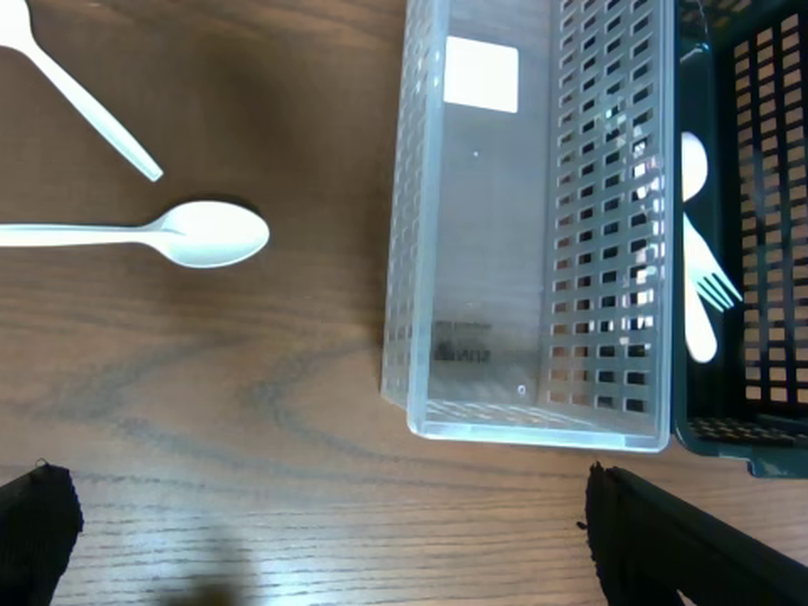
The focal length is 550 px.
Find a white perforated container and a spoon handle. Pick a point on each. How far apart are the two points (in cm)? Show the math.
White perforated container: at (529, 359), depth ≈ 34.1 cm
Spoon handle: at (88, 106), depth ≈ 30.3 cm
Difference in the image plane ≈ 29.7 cm
Depth difference = 34.1 - 30.3 = 3.8 cm
Distance = sqrt(difference in the image plane^2 + depth difference^2) = sqrt(29.7^2 + 3.8^2) = 29.9 cm
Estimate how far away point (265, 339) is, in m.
0.311
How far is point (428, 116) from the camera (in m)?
0.252
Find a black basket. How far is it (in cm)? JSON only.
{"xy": [768, 73], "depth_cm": 35.1}
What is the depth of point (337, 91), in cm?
33.5
